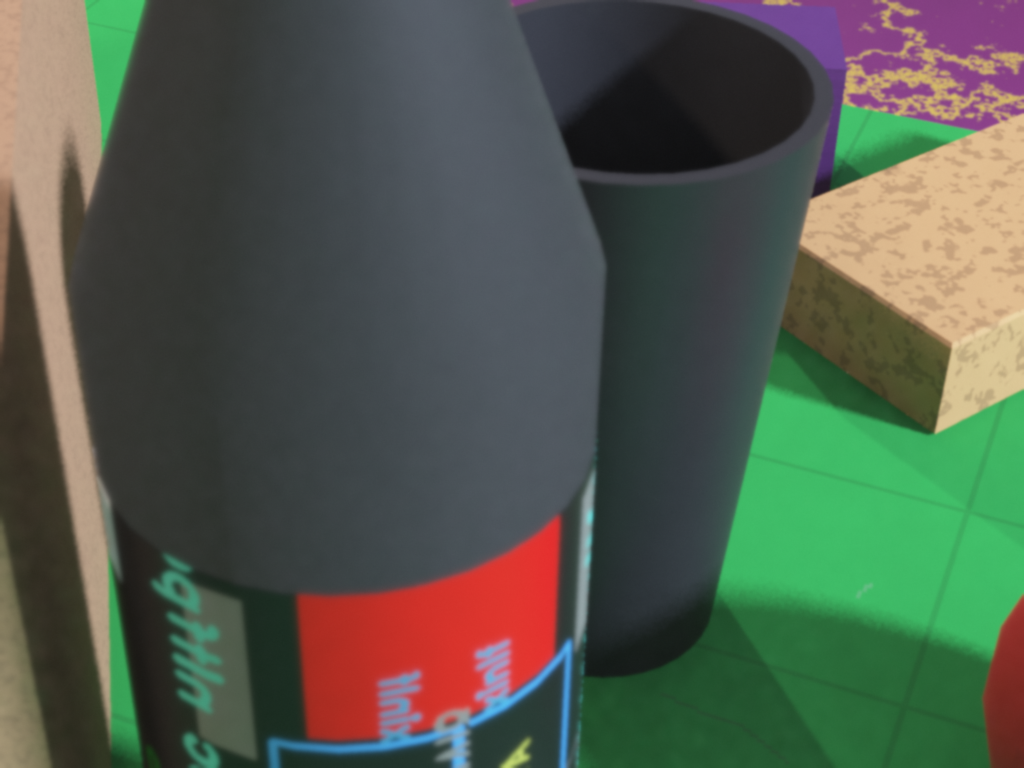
farther from camera: the spot at pixel (922,92) or the spot at pixel (329,440)?
Answer: spot at pixel (922,92)
how far the spot at pixel (75,583) from the spot at pixel (530,389)
(in cm) Round it. Number only.
Answer: 13
What's the distance to the spot at pixel (75,583) from the camera position (cm)? Round it. Number only.
Answer: 29
What's farther from the viewpoint: the spot at pixel (779,723) or the spot at pixel (530,389)?
Answer: spot at pixel (779,723)
Where along the depth axis is the spot at pixel (969,404), counting from the camera (cm)? Round it. Number only.
Answer: 41
Under 28 cm from the camera, the spot at pixel (318,294)?
Answer: Yes.
